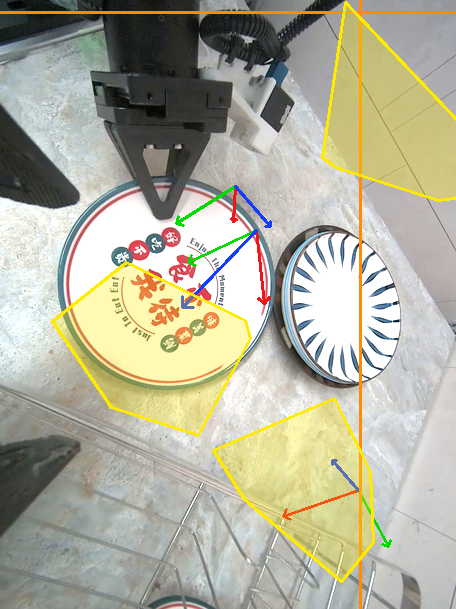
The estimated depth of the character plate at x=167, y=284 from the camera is 26.1 centimetres.
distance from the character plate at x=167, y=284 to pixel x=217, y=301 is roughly 5.4 centimetres
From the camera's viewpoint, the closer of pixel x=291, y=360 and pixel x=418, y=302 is pixel x=291, y=360.
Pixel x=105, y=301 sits 23.0 centimetres from the camera.
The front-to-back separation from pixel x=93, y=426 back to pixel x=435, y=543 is 16.1 centimetres.
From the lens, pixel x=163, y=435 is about 24.8 centimetres away.
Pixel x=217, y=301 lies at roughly 28.2 centimetres from the camera.
